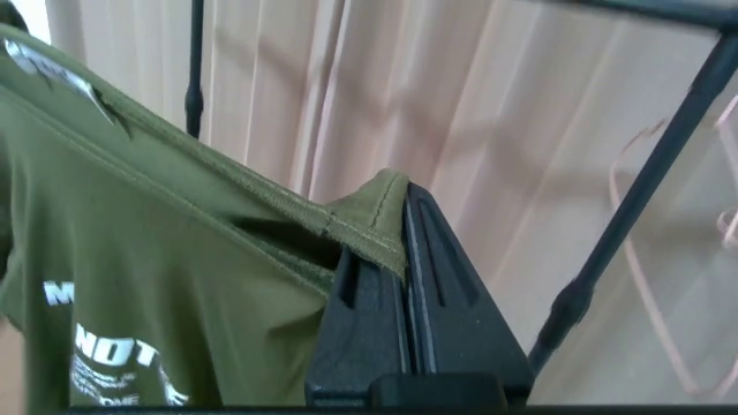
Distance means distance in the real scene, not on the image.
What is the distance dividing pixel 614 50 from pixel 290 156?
2.130ft

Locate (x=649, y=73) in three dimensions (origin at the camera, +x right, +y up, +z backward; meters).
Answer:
(0.411, 0.195, -0.530)

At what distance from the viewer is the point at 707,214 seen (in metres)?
0.574

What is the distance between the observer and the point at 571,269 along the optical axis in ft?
2.259

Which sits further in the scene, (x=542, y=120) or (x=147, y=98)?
(x=147, y=98)

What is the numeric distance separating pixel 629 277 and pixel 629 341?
0.144m

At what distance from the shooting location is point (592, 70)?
0.557m

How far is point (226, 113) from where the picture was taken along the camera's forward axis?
0.950 metres

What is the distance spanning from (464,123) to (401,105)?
12.0 centimetres

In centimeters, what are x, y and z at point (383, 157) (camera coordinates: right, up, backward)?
(3.8, 10.4, -76.7)

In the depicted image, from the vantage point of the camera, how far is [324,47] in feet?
2.378

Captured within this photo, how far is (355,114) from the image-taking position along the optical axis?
2.476 ft

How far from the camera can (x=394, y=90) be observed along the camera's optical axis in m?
0.703

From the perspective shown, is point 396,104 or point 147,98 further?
point 147,98

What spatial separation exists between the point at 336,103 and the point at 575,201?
1.562ft

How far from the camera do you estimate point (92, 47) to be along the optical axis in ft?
3.346

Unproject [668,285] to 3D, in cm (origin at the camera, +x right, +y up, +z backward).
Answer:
(52.7, -13.3, -63.9)

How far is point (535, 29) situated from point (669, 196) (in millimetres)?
339

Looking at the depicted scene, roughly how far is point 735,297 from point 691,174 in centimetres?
23.2

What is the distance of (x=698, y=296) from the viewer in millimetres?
626
